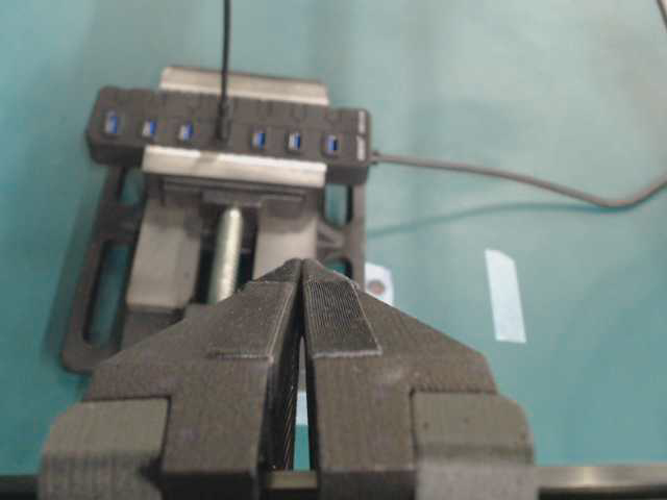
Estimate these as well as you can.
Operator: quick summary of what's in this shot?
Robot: A dark two-fingered gripper is in front of a vise holding a black USB hub with blue ports and a cable plugged in, on a teal surface with bits of pale tape.
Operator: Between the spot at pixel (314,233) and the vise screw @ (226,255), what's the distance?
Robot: 54 mm.
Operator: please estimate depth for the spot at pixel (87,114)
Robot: 432 mm.
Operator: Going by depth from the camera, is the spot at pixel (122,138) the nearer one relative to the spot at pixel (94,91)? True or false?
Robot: True.
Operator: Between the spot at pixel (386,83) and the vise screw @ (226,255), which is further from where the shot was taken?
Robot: The spot at pixel (386,83).
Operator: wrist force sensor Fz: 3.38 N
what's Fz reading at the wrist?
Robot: 3.38 N
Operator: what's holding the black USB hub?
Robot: The hub is clamped between the jaws of a vise.
